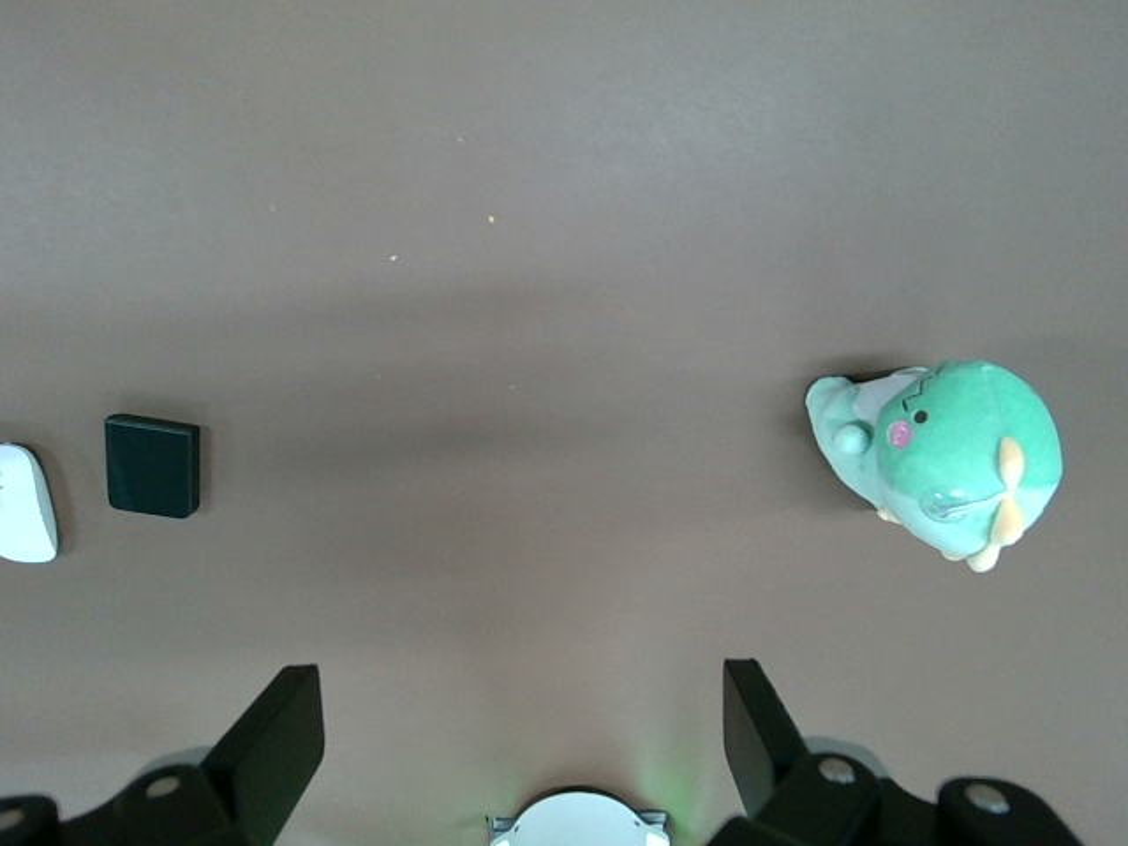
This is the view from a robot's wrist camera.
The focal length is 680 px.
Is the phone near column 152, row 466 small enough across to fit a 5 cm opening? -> no
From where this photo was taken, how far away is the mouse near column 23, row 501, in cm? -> ~59 cm
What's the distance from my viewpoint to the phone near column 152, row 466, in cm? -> ~58 cm
